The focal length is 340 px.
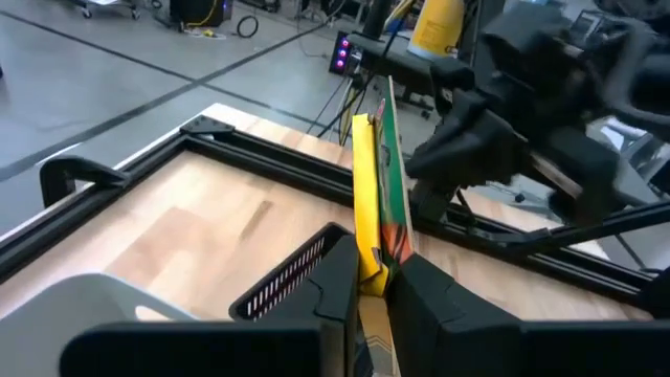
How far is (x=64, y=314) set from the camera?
214mm

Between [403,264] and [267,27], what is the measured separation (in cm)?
478.0

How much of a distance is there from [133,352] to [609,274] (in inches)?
24.82

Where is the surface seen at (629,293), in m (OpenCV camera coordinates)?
(0.408, 0.143, 0.468)

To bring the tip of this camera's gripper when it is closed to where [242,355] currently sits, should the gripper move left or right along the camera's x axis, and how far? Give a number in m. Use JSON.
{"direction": "left", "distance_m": 0.020}

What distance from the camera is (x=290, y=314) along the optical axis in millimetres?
60

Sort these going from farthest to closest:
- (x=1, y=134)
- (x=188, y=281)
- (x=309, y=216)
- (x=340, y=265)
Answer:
(x=1, y=134)
(x=309, y=216)
(x=188, y=281)
(x=340, y=265)

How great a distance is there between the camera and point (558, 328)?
35 mm

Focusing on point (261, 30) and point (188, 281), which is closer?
point (188, 281)

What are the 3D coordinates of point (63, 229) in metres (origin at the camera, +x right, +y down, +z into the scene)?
(-0.260, 0.036, 0.318)

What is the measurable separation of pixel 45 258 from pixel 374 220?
338 millimetres

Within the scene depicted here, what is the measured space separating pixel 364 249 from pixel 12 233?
13.84 inches

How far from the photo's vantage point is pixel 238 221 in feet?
1.319

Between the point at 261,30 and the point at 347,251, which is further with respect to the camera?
the point at 261,30

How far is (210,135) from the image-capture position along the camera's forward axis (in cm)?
50.5

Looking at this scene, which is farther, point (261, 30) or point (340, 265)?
point (261, 30)

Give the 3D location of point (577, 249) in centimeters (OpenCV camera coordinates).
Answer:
(37.3, 9.1, 52.3)

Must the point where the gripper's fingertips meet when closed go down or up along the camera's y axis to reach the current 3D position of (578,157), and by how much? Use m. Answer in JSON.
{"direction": "up", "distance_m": 0.042}

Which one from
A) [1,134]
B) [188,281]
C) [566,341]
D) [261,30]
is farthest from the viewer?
[261,30]

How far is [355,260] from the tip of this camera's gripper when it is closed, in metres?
0.023

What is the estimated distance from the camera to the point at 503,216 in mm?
570

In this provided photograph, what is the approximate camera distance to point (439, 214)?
471mm

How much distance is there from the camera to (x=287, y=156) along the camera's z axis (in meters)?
0.525

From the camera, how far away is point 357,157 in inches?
4.43

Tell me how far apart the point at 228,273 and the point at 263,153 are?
0.234 m

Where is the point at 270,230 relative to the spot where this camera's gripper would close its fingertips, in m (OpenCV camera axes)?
(-0.090, 0.028, 0.294)

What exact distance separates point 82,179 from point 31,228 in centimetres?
6.7
